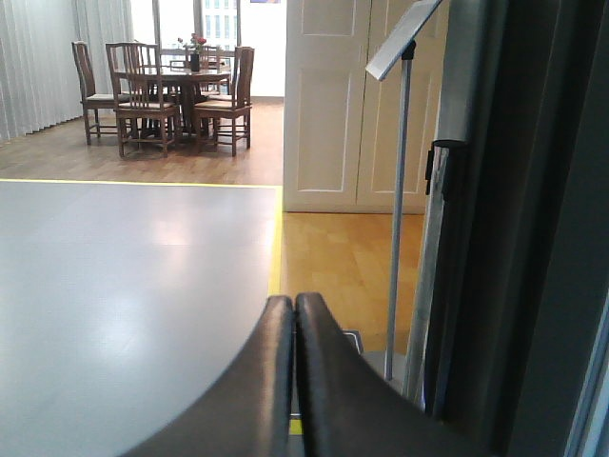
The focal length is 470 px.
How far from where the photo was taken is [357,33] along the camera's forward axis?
239.5 cm

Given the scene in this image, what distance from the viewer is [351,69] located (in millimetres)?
2455

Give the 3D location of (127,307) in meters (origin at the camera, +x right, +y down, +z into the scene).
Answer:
(-0.610, 0.363, 1.781)

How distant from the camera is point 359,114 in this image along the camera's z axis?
252.8 centimetres

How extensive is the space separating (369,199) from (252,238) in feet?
2.46

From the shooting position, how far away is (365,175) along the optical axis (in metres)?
2.63

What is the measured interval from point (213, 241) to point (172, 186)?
0.97 metres

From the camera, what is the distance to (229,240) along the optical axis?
231.2cm

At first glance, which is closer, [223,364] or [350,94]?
[223,364]

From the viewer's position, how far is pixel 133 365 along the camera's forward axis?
1.49m

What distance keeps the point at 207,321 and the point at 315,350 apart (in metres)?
1.67

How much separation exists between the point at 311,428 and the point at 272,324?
30 millimetres

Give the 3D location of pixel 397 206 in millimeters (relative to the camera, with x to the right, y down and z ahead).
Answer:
(253, -12, 1118)

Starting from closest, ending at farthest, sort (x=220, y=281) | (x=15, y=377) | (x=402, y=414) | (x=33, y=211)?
(x=402, y=414) < (x=15, y=377) < (x=220, y=281) < (x=33, y=211)

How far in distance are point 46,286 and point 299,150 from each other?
1.38 metres

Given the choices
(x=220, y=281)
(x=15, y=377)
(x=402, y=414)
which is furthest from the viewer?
(x=220, y=281)

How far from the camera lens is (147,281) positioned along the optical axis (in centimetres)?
195.7

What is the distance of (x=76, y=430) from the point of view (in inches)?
51.73

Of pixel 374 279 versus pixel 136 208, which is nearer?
pixel 374 279

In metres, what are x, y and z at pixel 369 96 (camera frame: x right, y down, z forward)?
(0.418, -0.607, 2.495)

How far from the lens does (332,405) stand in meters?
0.07

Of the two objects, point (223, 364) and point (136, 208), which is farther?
point (136, 208)

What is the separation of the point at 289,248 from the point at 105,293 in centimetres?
83.0
